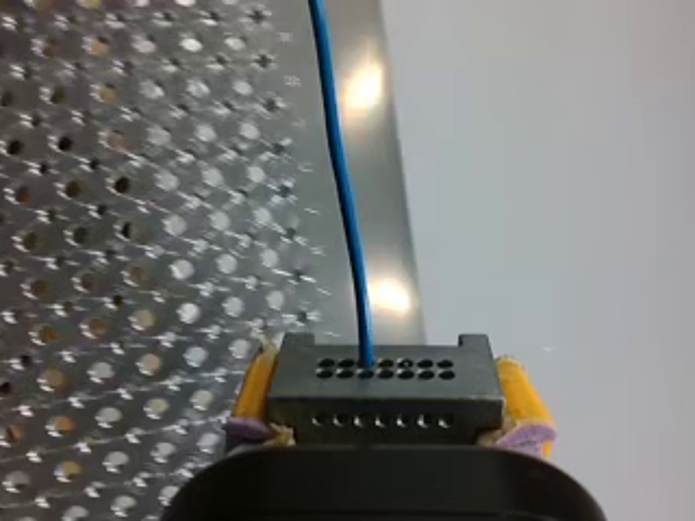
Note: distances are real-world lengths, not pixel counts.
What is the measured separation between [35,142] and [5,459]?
13.4 cm

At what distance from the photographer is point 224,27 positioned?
30.5 cm

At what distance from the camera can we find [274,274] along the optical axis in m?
0.310

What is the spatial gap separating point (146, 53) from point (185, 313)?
0.382 feet

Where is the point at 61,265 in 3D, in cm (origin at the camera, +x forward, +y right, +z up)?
(28.8, -12.2, -0.2)

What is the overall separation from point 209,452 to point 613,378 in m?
0.230

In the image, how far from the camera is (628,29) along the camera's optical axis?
14.58 inches

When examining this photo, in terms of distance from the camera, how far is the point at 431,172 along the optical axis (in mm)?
338

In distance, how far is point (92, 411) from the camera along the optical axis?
0.953 ft

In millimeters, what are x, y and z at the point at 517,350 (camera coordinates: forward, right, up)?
(355, 94, -50)

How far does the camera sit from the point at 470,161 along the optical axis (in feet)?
1.129

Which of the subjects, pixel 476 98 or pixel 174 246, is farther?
pixel 476 98

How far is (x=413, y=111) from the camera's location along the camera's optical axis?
0.335 metres

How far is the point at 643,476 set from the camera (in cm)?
38.1

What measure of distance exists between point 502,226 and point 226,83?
159mm

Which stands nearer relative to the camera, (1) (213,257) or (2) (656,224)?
(1) (213,257)

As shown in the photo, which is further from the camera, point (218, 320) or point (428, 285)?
point (428, 285)
